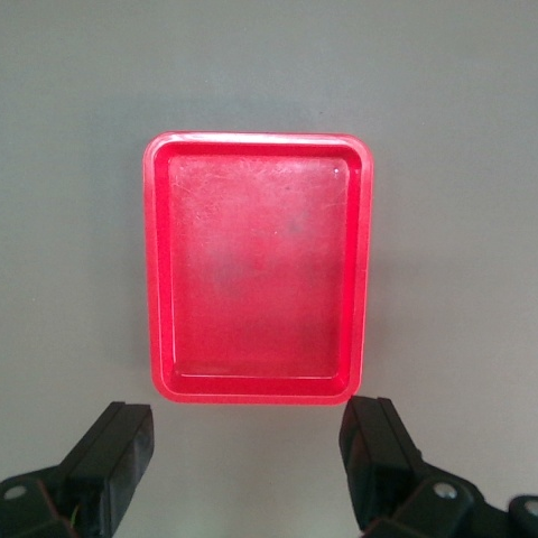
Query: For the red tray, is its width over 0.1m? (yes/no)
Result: Yes.
